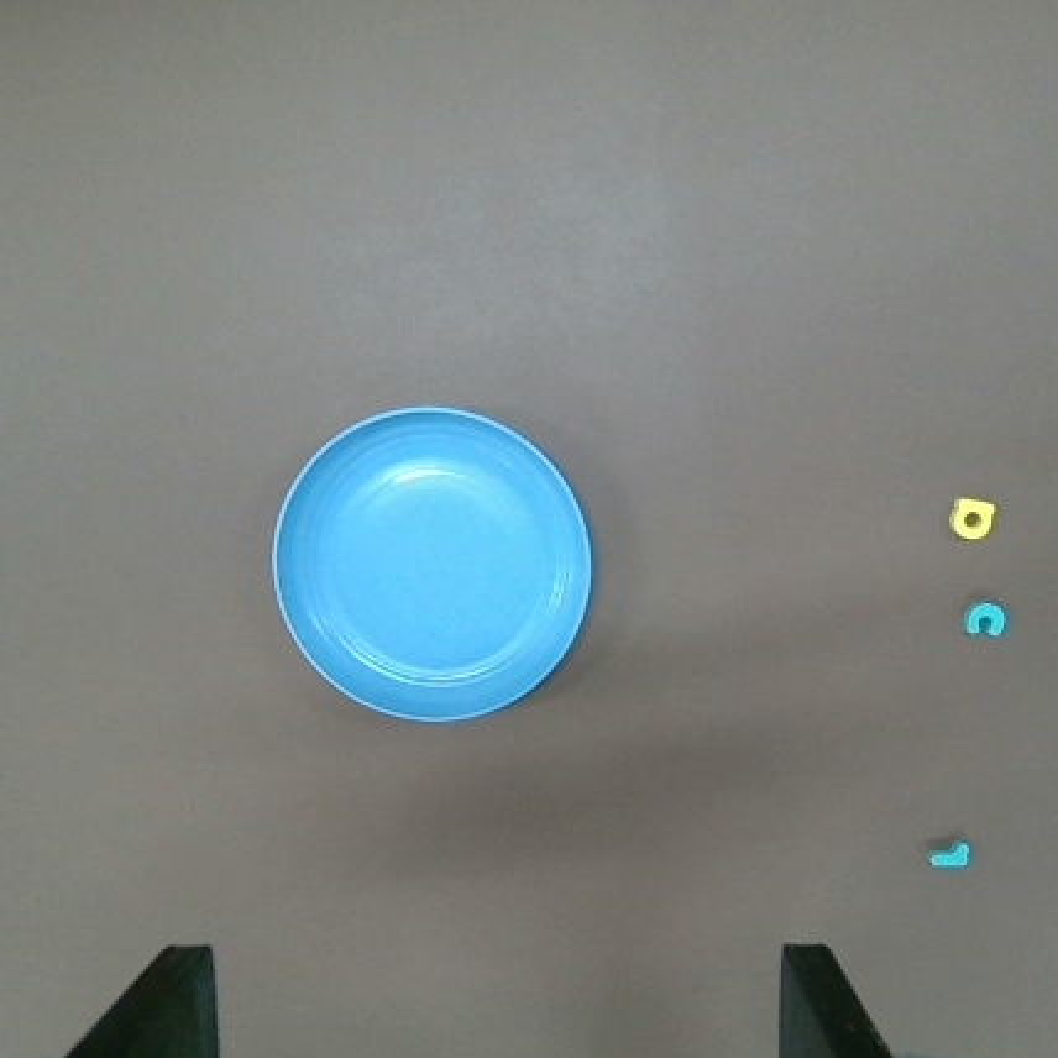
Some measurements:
Query: Across, is the blue plate bigger than 150 mm?
Options: No | Yes
Result: Yes
Query: What's the depth to the blue plate?
Options: 614 mm | 1335 mm
Result: 614 mm
